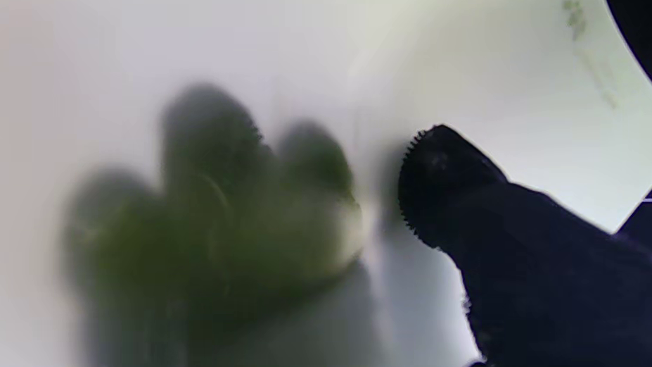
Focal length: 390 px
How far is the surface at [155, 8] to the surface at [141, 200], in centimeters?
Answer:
roughly 3.3 cm
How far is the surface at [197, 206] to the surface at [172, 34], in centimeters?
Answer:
roughly 3.1 cm
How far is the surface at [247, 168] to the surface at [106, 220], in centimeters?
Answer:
roughly 2.7 cm
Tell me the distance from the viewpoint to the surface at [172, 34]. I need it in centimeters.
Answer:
That's 6.9 cm.
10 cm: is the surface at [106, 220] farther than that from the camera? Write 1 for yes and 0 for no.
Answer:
0
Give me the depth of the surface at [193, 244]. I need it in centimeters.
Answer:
It's 7.4 cm away.
